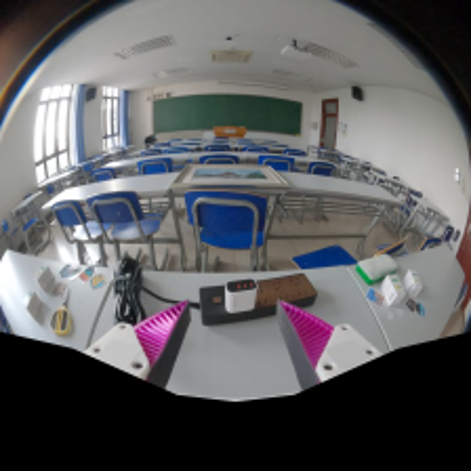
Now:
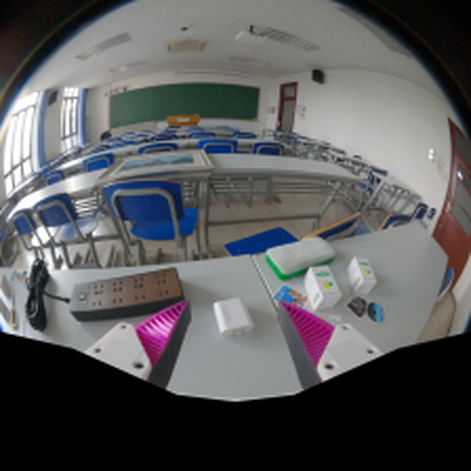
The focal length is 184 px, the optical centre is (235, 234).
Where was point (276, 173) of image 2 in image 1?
[339, 195]
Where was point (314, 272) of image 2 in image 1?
[390, 278]
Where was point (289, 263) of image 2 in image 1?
[374, 272]
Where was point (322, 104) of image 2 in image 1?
[363, 122]
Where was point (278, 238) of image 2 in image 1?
[337, 255]
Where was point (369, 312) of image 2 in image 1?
[416, 309]
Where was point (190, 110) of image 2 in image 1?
[235, 121]
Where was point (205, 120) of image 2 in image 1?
[250, 133]
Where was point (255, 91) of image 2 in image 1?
[297, 106]
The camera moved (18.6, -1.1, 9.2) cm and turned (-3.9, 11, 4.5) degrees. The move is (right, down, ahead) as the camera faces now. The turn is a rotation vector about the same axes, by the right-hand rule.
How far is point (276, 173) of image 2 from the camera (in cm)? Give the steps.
In image 1: (339, 195)
Lens distortion: too large to triangulate
Estimated depth ≈ 97.5 cm
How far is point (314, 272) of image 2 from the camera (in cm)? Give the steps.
In image 1: (390, 278)
Lens distortion: too large to triangulate
Estimated depth ≈ 31.2 cm
